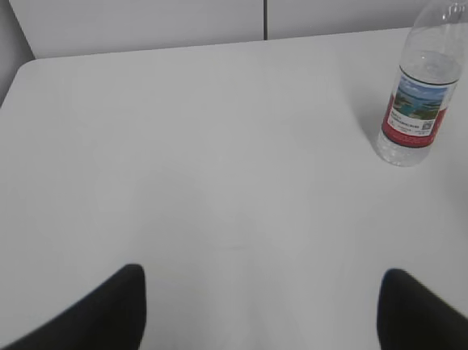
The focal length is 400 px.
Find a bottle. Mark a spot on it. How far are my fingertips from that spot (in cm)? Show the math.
Where the fingertips would meet: at (266, 284), depth ≈ 12.0 cm
Bottle: at (439, 40), depth ≈ 38.2 cm
Ahead = object depth − fingertip depth = 38.2 − 12.0 = 26.2 cm
Right of the fingertips ≈ 17.0 cm
Down from the fingertips ≈ -16.5 cm
Straight-line distance = √(ahead² + right² + down²) = √(26.2² + 17.0² + (-16.5)²) = 35.3 cm
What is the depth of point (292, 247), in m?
0.403
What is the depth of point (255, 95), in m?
0.589
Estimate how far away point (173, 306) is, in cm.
36.3
